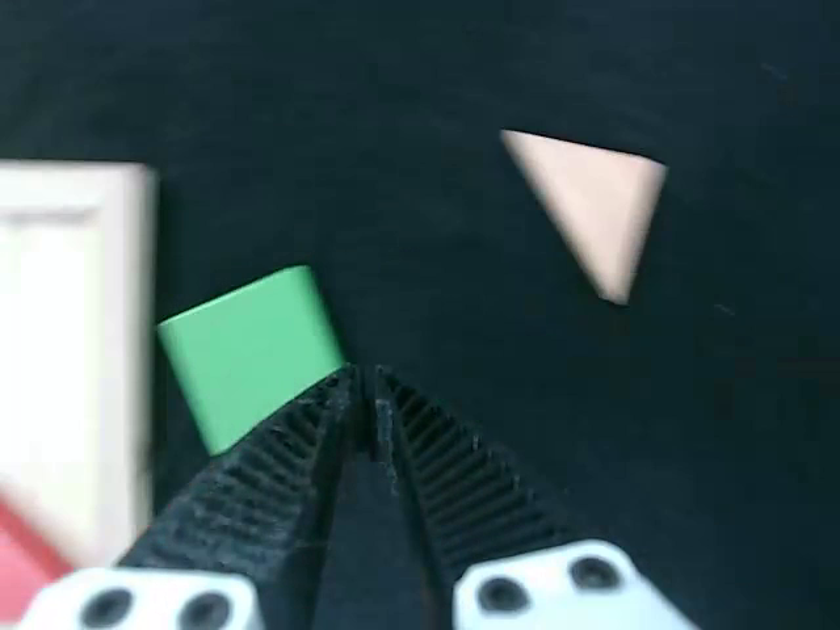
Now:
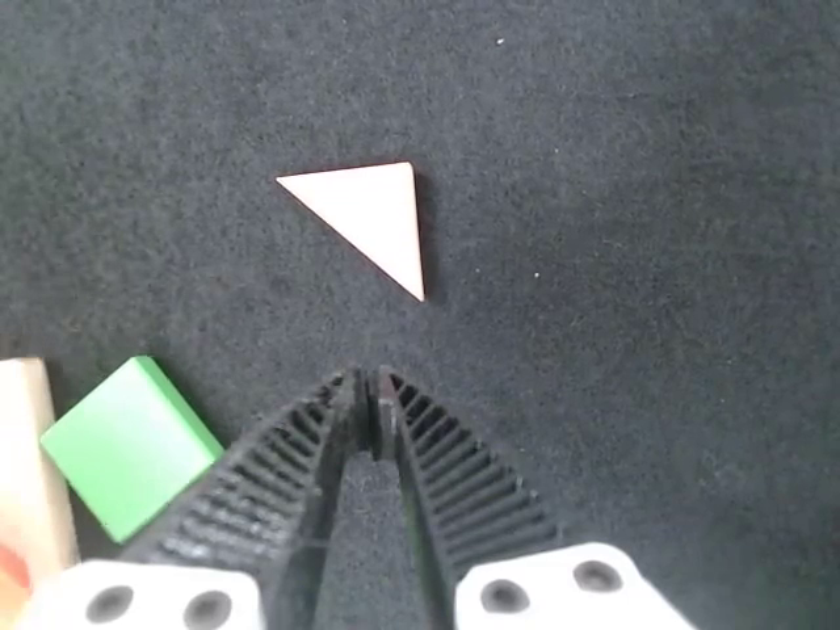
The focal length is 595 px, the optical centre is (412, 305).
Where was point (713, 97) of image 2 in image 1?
out of view
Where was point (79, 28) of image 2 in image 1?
out of view
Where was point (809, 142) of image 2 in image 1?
out of view
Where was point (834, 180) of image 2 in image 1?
out of view
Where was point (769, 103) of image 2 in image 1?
out of view
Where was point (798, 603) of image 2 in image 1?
out of view
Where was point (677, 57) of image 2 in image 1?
out of view
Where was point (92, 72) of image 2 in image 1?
out of view
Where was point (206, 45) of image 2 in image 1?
out of view
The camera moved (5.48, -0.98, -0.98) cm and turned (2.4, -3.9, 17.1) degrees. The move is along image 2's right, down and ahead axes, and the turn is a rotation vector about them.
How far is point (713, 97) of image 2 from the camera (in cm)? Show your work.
In image 1: out of view, so can't triangulate
Depth by eye ≈ 15.6 cm
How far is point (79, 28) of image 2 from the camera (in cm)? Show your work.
In image 1: out of view, so can't triangulate
Depth by eye ≈ 17.0 cm
